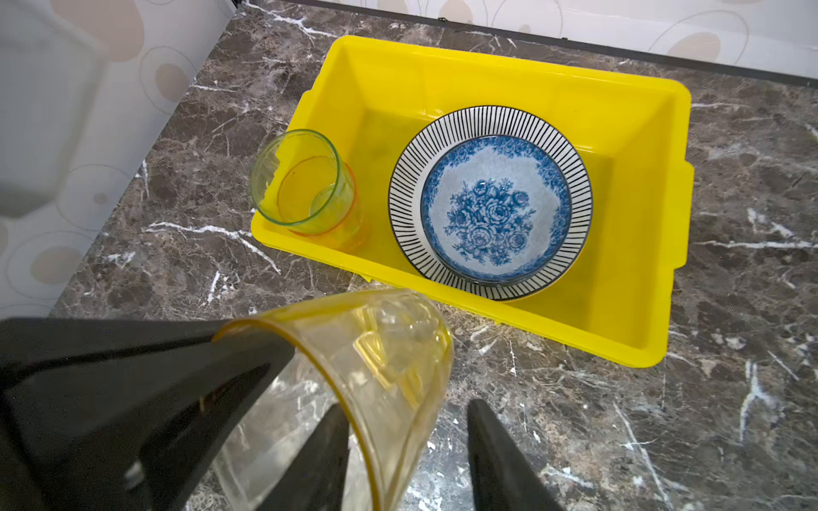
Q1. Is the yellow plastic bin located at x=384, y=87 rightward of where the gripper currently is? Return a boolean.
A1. False

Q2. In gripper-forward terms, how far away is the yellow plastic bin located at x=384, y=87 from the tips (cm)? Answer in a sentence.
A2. In the gripper's forward direction, the gap from the tips to the yellow plastic bin located at x=384, y=87 measures 35.9 centimetres.

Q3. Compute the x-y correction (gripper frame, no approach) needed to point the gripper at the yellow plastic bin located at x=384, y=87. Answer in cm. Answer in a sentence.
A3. It's 2.6 centimetres left and 9.8 centimetres up in the gripper's frame.

